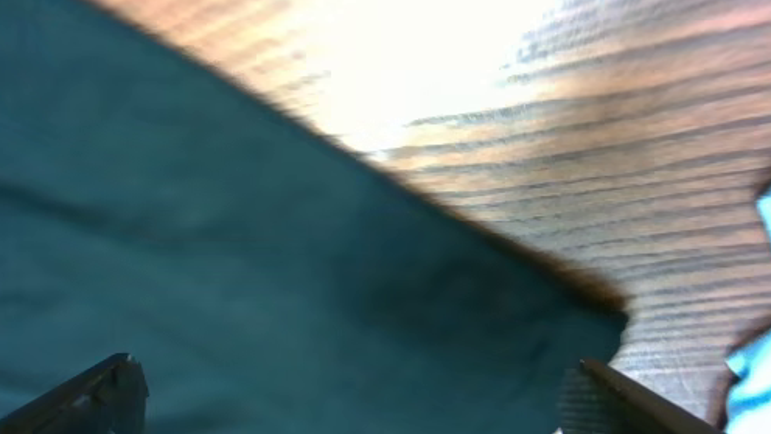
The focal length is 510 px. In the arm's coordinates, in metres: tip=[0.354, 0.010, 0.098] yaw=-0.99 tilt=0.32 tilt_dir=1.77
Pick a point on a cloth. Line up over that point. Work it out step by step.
Cloth: pixel (104, 210)
Going straight down, the gripper lands at: (434, 214)
Error right in the picture ≈ -0.155 m
Error up in the picture ≈ -0.016 m
Picture right, in the arm's axes = (cos(yaw), sin(yaw)) = (cos(-0.99), sin(-0.99)) = (0.549, -0.836)
Picture up, in the arm's axes = (-sin(yaw), cos(yaw)) = (0.836, 0.549)
Move = error right × picture right + error up × picture up = -0.155 × (0.549, -0.836) + (-0.016) × (0.836, 0.549) = (-0.098, 0.121) m
New position = tip + move = (0.354, 0.010) + (-0.098, 0.121) = (0.256, 0.131) m
Length of the move = √((-0.098)² + 0.121²) = 0.156 m
Lined up to begin with (within 0.02 m)? 0.156 ≥ 0.02, so no
